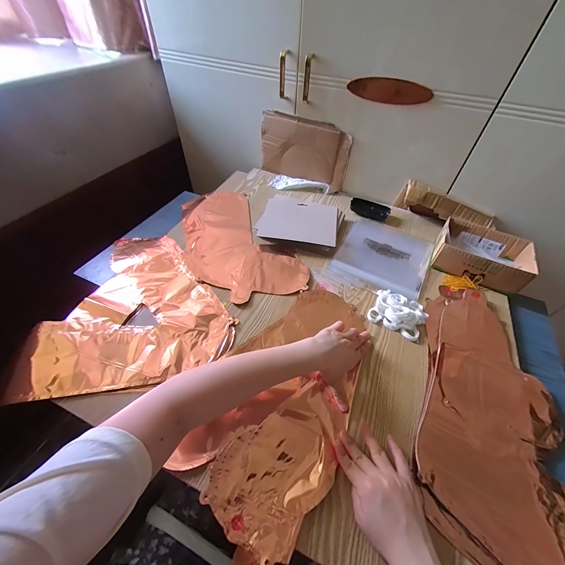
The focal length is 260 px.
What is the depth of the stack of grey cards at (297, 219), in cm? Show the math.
Edges: (254, 226), (336, 241)
Physical size ≈ 21.6 cm
Size in the image = √((336 − 254)² + (241 − 226)²) = 83 px
Depth = focal length × physical size ÷ size in the image = 260 × 21.6 ÷ 83 = 67.7 cm
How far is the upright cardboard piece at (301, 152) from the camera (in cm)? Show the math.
Edges: (261, 141), (348, 163)
Physical size ≈ 26.9 cm
Size in the image = √((348 − 261)² + (163 − 141)²) = 90 px
Depth = focal length × physical size ÷ size in the image = 260 × 26.9 ÷ 90 = 77.7 cm
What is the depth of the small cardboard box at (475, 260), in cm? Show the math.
Edges: (436, 241), (537, 273)
Physical size ≈ 24.5 cm
Size in the image = √((537 − 436)² + (273 − 241)²) = 106 px
Depth = focal length × physical size ÷ size in the image = 260 × 24.5 ÷ 106 = 60.1 cm
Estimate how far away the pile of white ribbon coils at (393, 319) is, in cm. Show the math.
Edges: (375, 300), (425, 323)
Physical size ≈ 11.0 cm
Size in the image = √((425 − 375)² + (323 − 300)²) = 55 px
Depth = focal length × physical size ÷ size in the image = 260 × 11.0 ÷ 55 = 52.0 cm
